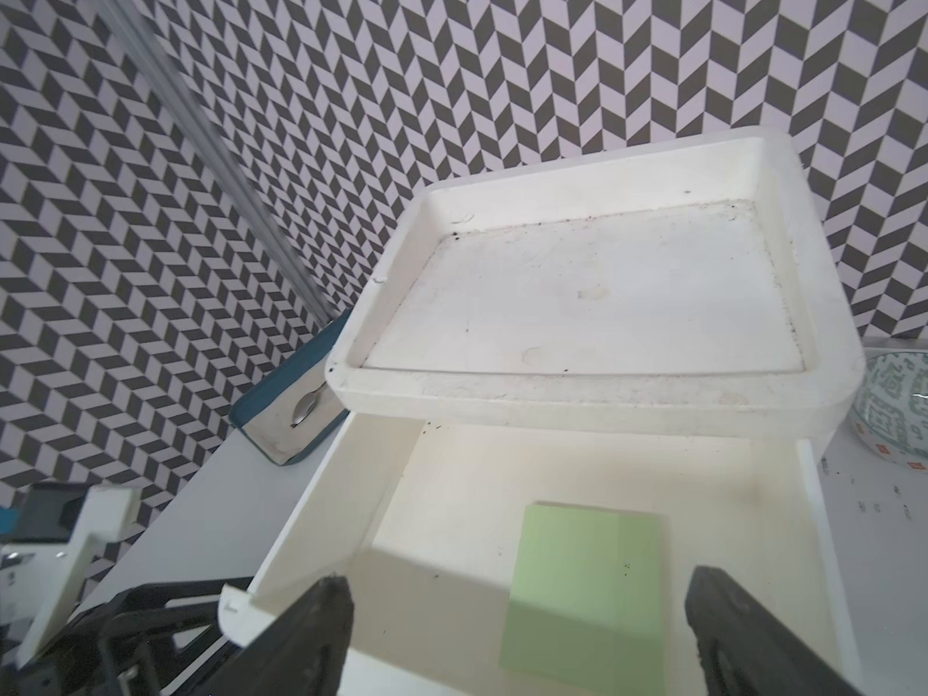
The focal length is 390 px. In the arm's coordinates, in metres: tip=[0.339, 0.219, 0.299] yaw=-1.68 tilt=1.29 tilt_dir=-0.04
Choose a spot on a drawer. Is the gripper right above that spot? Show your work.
Drawer: pixel (409, 511)
Spot straight below the gripper: (535, 638)
Error right in the picture ≈ -0.094 m
Error up in the picture ≈ 0.096 m
Picture right, in the arm's axes = (cos(yaw), sin(yaw)) = (cos(-1.68), sin(-1.68)) = (-0.109, -0.994)
Picture up, in the arm's axes = (-sin(yaw), cos(yaw)) = (0.994, -0.109)
Move = error right × picture right + error up × picture up = -0.094 × (-0.109, -0.994) + 0.096 × (0.994, -0.109) = (0.106, 0.083) m
Goal = tip + move = (0.339, 0.219) + (0.106, 0.083) = (0.445, 0.302) m
Length of the move = √(0.106² + 0.083²) = 0.135 m
Lined up (within 0.02 m)? 0.135 ≥ 0.02, so no
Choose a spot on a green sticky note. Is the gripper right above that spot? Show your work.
Green sticky note: pixel (587, 612)
Spot straight below the gripper: (535, 638)
Error right in the picture ≈ 0.016 m
Error up in the picture ≈ 0.029 m
Picture right, in the arm's axes = (cos(yaw), sin(yaw)) = (cos(-1.68), sin(-1.68)) = (-0.109, -0.994)
Picture up, in the arm's axes = (-sin(yaw), cos(yaw)) = (0.994, -0.109)
Move = error right × picture right + error up × picture up = 0.016 × (-0.109, -0.994) + 0.029 × (0.994, -0.109) = (0.027, -0.019) m
Goal = tip + move = (0.339, 0.219) + (0.027, -0.019) = (0.366, 0.200) m
Length of the move = √(0.027² + (-0.019)²) = 0.033 m
Lined up (within 0.02 m)? 0.033 ≥ 0.02, so no
